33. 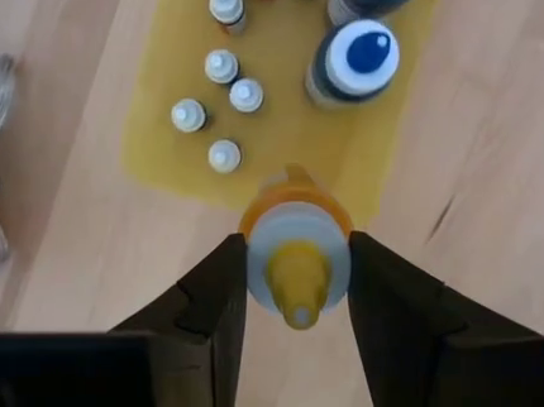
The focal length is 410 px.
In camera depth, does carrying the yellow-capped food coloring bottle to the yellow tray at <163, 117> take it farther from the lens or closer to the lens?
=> farther
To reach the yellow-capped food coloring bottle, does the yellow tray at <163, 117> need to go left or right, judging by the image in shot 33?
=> right
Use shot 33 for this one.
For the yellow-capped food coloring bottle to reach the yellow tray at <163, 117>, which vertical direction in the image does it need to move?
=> up
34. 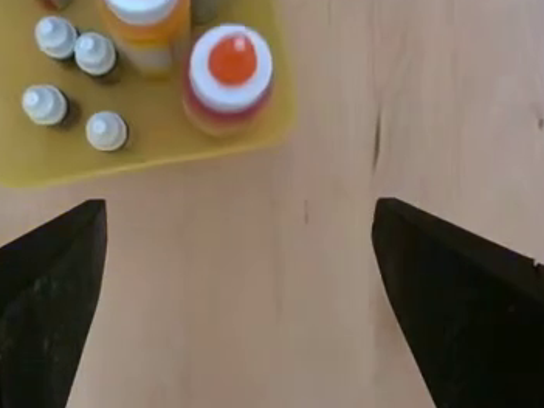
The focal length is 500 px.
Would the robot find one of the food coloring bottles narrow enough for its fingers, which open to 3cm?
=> Yes
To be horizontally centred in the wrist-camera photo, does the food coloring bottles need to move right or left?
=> right
